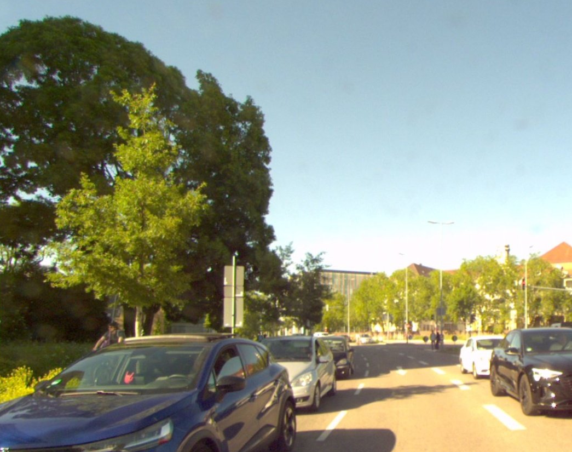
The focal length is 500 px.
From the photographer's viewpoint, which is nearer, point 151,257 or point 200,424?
point 200,424

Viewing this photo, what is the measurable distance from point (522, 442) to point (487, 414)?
270cm

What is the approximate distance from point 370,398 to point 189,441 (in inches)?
362

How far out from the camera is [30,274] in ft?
138

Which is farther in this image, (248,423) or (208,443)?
(248,423)

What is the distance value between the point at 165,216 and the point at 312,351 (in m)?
3.92

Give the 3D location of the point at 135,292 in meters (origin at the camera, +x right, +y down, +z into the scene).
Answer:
(-2.65, 1.31, 10.35)

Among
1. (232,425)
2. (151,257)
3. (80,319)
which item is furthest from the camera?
(80,319)

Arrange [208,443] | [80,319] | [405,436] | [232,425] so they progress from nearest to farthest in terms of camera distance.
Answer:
[208,443] → [232,425] → [405,436] → [80,319]

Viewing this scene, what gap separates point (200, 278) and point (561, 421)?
23319 millimetres

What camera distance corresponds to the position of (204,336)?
156 feet

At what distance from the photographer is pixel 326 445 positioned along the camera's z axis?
728 centimetres

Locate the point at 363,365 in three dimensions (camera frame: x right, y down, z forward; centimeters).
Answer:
(396, 721, 2564)

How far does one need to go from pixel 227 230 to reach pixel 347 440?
24.1m

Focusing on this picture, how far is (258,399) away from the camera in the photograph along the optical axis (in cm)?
566

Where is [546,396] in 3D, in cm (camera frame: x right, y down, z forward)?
(420, 269, 712)

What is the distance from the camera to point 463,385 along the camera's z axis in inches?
549

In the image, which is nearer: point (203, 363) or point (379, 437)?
point (203, 363)

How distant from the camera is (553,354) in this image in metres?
9.18

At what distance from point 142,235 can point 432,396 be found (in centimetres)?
745

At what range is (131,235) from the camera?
33.2 feet

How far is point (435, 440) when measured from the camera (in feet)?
22.8

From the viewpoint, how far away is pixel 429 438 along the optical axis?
7147mm
